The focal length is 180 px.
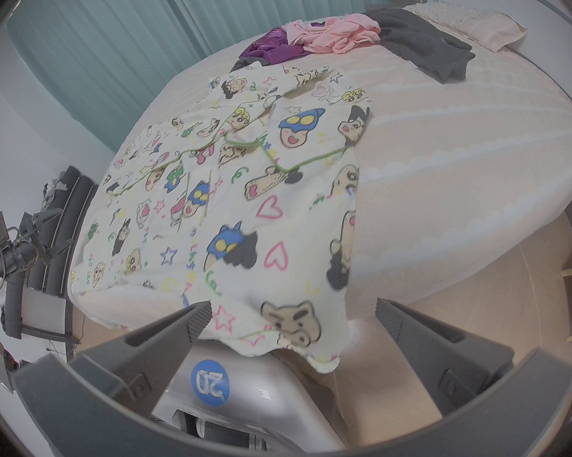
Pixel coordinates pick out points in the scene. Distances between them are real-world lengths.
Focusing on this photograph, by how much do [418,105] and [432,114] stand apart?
0.081ft

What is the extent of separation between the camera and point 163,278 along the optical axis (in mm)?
163

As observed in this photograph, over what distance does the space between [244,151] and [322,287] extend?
170 mm

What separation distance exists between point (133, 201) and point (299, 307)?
0.33 metres

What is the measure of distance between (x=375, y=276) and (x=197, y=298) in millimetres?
152

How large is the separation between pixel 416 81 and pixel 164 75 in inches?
73.54

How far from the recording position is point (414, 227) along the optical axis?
12.2 centimetres

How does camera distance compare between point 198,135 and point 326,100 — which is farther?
point 198,135

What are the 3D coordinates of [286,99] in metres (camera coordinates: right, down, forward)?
(0.000, -0.198, 0.231)

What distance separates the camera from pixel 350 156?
0.16 meters

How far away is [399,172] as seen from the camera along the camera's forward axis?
0.14 metres

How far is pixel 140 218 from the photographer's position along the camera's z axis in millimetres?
222

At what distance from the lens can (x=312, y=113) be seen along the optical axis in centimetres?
16.4

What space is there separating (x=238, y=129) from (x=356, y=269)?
0.816ft

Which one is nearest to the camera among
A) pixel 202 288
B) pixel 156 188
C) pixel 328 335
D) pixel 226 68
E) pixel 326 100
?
pixel 328 335

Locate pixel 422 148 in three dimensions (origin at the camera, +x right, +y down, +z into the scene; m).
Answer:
(0.142, -0.081, 0.141)

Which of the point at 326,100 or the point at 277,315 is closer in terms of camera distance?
the point at 277,315

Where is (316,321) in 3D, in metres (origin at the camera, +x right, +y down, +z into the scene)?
(0.022, 0.070, 0.122)

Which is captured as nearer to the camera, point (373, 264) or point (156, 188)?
point (373, 264)

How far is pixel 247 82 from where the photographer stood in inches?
10.42

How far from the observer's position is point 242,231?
0.502 feet

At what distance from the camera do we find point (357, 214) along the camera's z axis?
138mm

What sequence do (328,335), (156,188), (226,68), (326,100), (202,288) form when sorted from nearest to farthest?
(328,335) < (202,288) < (326,100) < (156,188) < (226,68)
